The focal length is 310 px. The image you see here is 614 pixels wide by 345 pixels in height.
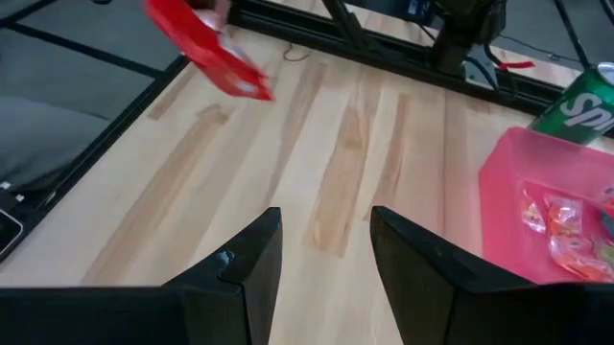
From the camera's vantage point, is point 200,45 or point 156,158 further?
point 156,158

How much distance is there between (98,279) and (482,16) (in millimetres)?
520

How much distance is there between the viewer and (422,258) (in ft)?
0.235

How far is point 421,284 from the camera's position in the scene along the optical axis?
0.072 meters

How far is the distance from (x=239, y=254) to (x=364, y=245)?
0.849 ft

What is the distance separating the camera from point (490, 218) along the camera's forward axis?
331 millimetres

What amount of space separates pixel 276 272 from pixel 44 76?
1856mm

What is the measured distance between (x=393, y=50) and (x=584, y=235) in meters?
0.355

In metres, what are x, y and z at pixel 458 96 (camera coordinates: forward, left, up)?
(0.487, -0.239, 0.117)

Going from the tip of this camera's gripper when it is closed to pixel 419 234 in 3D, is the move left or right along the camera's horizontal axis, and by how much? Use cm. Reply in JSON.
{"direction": "right", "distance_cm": 2.0}

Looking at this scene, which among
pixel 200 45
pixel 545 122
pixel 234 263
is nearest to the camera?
pixel 234 263

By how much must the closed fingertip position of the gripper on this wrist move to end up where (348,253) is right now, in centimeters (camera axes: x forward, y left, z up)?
(19.5, -3.2, -6.2)

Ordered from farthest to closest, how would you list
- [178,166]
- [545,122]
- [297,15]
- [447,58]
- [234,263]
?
1. [297,15]
2. [447,58]
3. [545,122]
4. [178,166]
5. [234,263]

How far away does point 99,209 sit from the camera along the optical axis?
29.5cm

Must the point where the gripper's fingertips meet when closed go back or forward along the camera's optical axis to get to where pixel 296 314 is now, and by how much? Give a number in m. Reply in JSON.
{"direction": "forward", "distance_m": 0.155}

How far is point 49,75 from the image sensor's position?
143.7 cm

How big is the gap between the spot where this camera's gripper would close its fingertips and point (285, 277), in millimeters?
192

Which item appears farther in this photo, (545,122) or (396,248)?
(545,122)

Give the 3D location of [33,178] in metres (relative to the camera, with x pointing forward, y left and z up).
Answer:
(0.301, 0.265, -0.008)

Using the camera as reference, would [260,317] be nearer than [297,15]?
Yes

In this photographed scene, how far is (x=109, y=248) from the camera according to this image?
0.275 m

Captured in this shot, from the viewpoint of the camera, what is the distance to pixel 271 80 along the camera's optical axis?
0.445 metres

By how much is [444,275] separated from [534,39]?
10.671 ft

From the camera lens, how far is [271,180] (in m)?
0.343

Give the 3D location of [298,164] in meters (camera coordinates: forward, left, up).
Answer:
(0.361, 0.007, 0.007)

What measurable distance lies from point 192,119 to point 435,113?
335 millimetres

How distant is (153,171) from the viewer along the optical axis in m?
0.328
